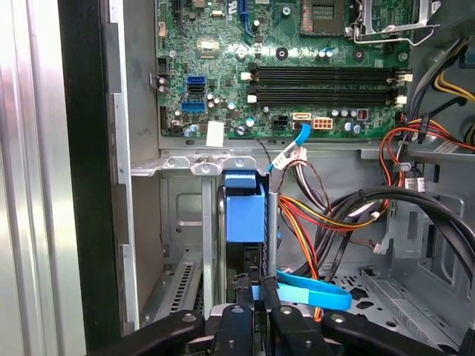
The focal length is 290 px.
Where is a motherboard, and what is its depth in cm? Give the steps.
Position in the image: (261, 67)
Edges: (156, 69), (407, 69)
Apparent size = 407 - 156 = 251 px
True size ≈ 24.1 cm
Depth = focal length · true size / apparent size = 290 · 24.1 / 251 = 27.8 cm
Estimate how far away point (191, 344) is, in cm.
10.1
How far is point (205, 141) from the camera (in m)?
0.302
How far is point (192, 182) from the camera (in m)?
0.318
